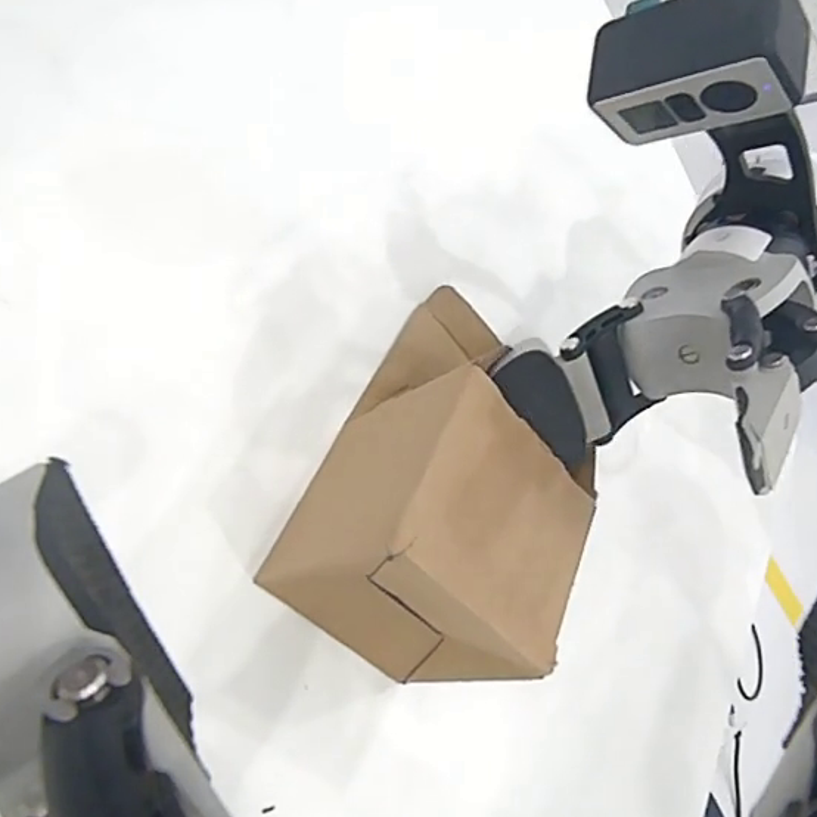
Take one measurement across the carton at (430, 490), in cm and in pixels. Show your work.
Actual size ≈ 10.9 cm
Opposite edges: (338, 433), (574, 578)
Apparent size = √((574 − 338)² + (578 − 433)²) = 277 px
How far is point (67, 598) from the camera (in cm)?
8.0
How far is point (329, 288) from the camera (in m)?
0.310
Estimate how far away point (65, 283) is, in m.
0.225
